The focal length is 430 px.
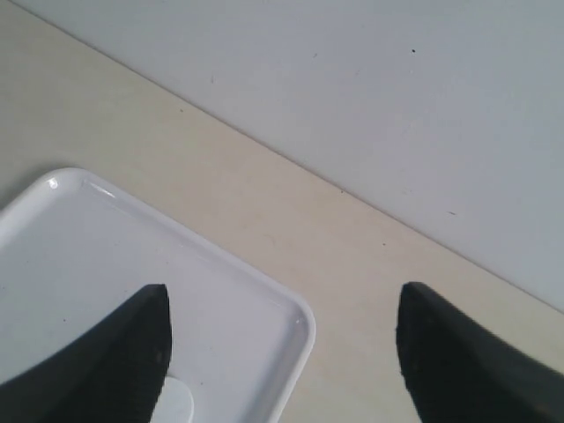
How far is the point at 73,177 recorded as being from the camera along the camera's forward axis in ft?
1.256

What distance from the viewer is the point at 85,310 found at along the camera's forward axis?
0.317 meters

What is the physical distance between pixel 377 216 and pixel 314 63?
16.9 centimetres

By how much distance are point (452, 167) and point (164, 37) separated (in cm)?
29.0

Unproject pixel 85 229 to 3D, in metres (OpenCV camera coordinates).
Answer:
(-0.158, 0.030, 0.356)

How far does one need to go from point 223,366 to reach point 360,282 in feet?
0.461

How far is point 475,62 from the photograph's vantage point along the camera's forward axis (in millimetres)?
279

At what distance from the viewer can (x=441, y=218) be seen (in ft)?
1.317

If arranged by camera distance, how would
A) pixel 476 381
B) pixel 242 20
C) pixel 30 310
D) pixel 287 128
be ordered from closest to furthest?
pixel 476 381 < pixel 30 310 < pixel 242 20 < pixel 287 128

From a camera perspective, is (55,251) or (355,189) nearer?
(55,251)

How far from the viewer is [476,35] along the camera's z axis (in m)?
0.266

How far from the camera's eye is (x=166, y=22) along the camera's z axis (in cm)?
40.3

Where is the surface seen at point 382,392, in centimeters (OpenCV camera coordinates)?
(8.0, 15.5, 34.1)

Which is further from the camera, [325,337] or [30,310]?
[325,337]

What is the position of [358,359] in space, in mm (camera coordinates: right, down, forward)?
(62, 134, 351)

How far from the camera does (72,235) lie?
0.349 m

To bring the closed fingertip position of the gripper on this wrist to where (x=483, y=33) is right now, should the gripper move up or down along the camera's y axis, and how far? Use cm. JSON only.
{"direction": "up", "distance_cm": 12.9}

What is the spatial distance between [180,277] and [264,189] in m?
0.122

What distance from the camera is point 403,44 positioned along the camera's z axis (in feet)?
0.971

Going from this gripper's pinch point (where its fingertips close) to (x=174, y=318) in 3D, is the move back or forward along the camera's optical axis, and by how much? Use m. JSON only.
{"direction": "forward", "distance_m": 0.214}

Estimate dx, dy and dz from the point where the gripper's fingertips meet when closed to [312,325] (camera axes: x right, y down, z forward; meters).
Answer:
(0.024, 0.074, 0.234)

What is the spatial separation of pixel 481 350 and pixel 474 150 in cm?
27.5

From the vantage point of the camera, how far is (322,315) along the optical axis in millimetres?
364

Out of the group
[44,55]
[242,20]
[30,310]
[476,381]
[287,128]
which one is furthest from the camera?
[44,55]

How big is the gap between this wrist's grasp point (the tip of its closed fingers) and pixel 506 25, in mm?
227

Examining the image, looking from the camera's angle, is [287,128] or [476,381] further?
[287,128]

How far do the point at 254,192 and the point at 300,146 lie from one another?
6.5 centimetres
